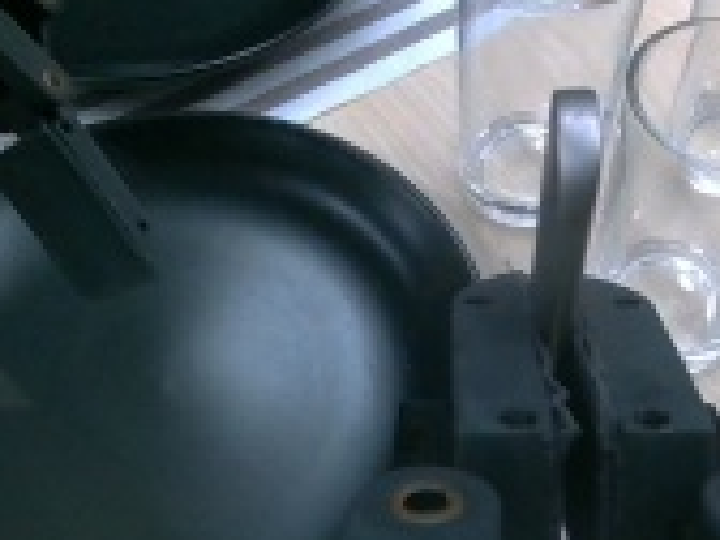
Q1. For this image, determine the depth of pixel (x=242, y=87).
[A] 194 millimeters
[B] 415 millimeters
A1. B

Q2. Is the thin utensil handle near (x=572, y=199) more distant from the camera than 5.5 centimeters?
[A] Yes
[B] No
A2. A

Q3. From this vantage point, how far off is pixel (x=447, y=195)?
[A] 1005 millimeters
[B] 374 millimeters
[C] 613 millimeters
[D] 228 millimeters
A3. B

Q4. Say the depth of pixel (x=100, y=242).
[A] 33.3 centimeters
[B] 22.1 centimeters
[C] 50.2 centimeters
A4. B

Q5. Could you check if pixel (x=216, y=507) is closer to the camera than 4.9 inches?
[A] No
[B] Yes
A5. A

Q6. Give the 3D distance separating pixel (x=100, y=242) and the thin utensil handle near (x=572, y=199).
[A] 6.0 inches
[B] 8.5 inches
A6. A

